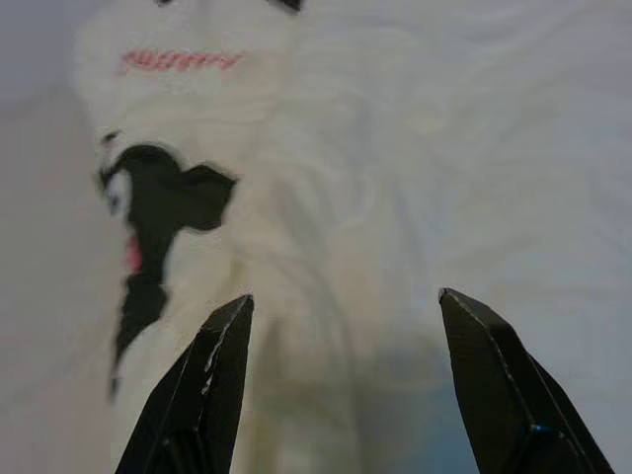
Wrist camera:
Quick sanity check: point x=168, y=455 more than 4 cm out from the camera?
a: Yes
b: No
a
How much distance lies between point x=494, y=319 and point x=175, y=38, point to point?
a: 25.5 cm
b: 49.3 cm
b
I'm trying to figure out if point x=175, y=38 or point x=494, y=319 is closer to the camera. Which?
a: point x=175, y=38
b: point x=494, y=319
b
